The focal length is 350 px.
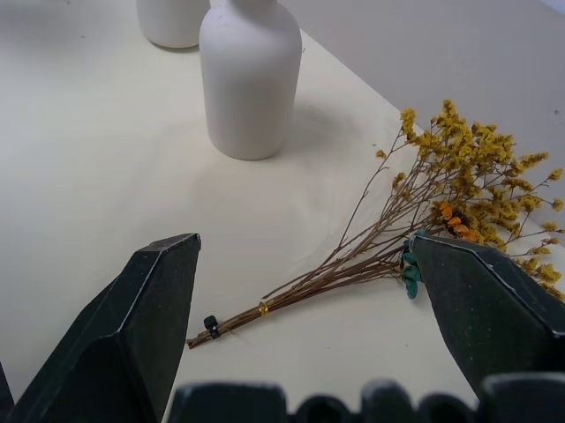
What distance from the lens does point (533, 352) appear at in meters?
0.061

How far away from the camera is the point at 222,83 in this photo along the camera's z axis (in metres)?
0.245

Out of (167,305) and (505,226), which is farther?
(505,226)

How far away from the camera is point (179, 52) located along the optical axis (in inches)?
15.32

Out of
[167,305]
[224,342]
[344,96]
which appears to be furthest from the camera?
[344,96]

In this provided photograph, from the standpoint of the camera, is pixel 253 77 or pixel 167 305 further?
pixel 253 77

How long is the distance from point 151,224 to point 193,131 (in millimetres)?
106

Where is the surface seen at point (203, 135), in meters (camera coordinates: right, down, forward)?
(-0.071, -0.072, 0.332)

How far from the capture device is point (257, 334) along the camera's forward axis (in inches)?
9.49

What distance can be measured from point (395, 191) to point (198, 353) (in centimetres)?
21.7

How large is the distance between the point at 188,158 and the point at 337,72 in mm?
215

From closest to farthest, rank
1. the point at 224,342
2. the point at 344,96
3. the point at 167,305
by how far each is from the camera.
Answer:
1. the point at 167,305
2. the point at 224,342
3. the point at 344,96

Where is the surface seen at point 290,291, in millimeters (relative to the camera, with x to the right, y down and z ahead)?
(9, 60, 256)

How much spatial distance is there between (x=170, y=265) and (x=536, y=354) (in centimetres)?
7.4

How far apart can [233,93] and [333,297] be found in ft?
0.547

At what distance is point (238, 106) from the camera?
0.260 m

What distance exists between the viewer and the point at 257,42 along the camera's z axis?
0.751 ft

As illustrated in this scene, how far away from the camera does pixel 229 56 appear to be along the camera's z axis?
0.231 metres

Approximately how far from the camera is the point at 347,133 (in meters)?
0.362

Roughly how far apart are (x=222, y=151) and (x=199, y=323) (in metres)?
0.150

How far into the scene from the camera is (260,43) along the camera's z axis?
0.230m

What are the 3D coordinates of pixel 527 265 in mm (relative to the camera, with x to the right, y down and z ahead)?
(210, 47, 290)
